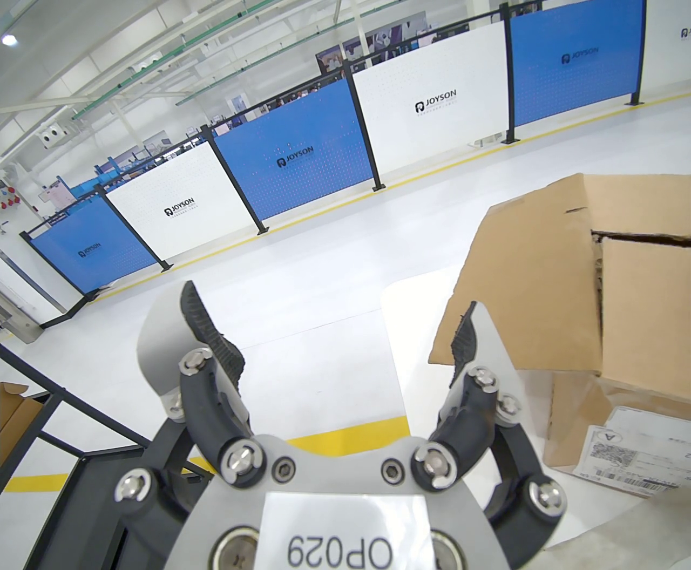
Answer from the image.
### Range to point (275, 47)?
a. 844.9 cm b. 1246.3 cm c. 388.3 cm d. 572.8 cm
d

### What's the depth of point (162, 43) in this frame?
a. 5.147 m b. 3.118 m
a

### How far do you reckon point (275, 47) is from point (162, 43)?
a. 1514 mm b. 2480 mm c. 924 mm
b

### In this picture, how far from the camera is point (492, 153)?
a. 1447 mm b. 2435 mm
b

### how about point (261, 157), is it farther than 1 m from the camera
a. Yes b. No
a

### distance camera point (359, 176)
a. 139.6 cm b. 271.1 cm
b

